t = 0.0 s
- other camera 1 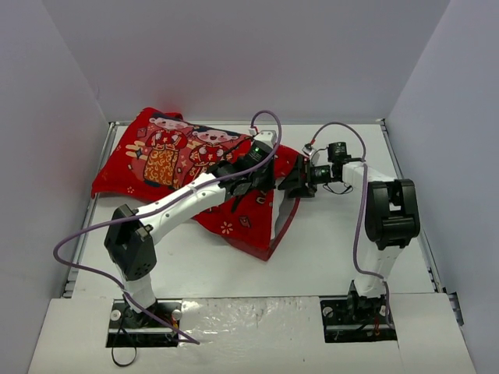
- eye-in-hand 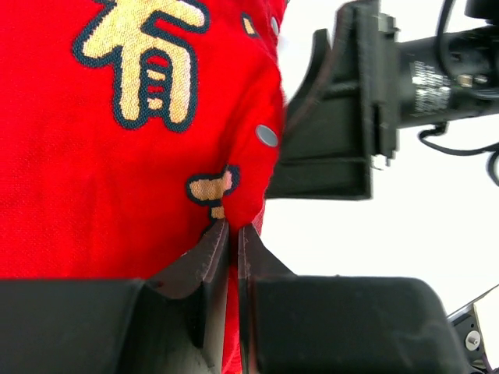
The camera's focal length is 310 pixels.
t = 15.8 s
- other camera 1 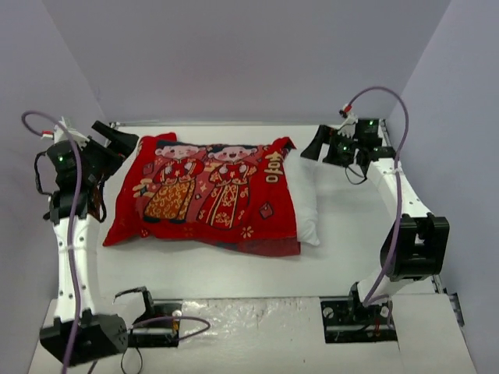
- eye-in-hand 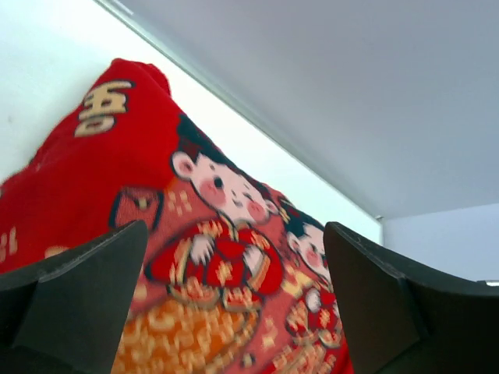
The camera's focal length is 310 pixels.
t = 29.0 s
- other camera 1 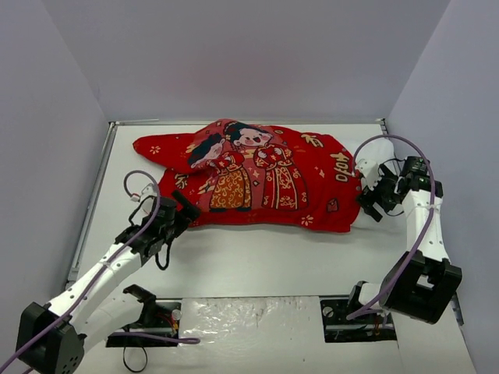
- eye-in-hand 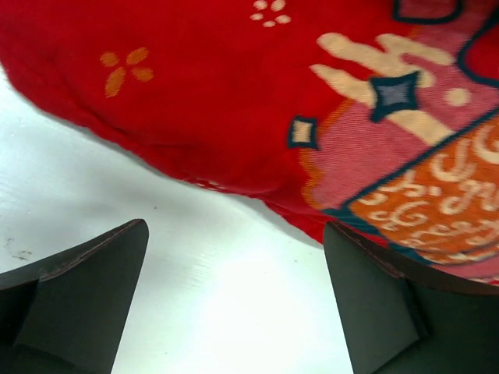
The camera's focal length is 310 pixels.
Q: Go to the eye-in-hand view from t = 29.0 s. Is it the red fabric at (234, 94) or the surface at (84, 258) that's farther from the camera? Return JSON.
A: {"result": "red fabric at (234, 94)"}
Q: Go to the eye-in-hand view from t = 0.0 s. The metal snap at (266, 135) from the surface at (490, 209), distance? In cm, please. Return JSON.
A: {"result_cm": 47.3}
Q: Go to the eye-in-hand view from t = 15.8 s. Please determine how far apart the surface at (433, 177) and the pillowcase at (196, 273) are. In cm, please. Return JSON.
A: {"result_cm": 74.4}
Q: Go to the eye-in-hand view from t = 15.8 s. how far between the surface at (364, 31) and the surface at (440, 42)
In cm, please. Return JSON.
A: {"result_cm": 12.0}
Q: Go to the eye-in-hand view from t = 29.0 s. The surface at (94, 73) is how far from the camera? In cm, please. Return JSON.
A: {"result_cm": 15.5}
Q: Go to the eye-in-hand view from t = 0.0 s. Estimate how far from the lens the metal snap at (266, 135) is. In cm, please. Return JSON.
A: {"result_cm": 15.8}
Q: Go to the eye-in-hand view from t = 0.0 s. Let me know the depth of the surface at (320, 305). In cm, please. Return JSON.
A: {"result_cm": 3.2}
